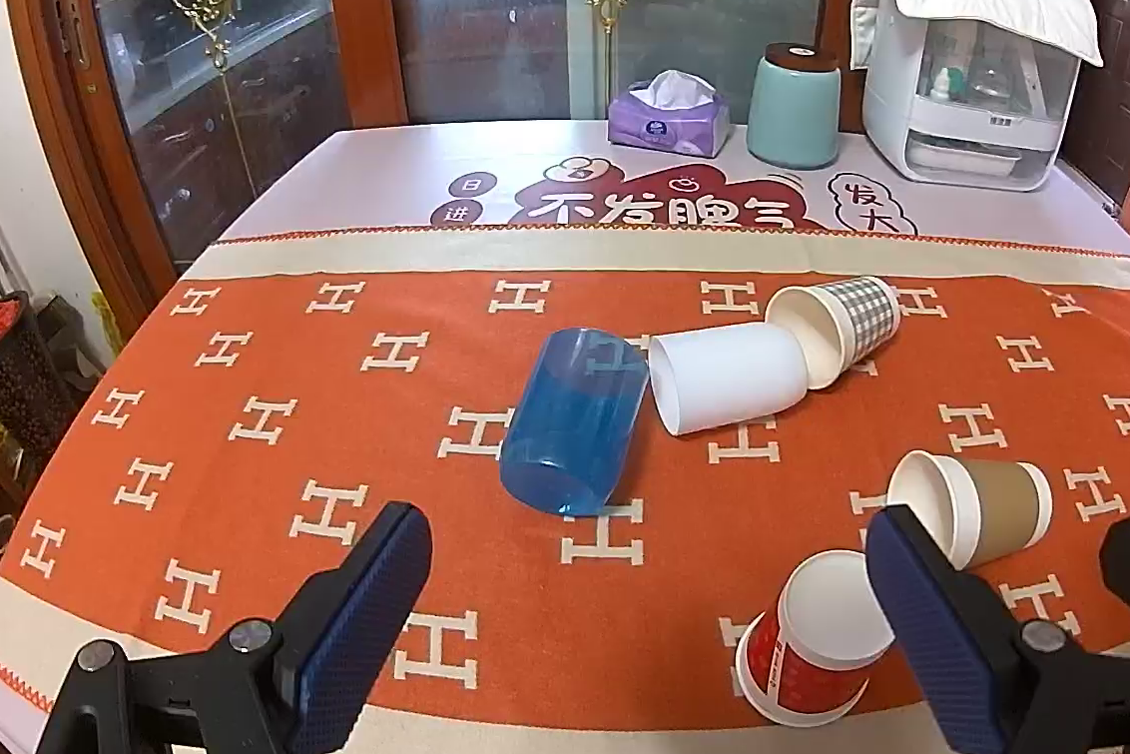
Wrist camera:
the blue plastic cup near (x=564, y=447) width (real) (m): 0.07
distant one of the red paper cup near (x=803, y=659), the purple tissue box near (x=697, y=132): purple tissue box
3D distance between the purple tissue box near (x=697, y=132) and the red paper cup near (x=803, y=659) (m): 0.63
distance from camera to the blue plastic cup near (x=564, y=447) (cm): 33
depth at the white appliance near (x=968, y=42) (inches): 24
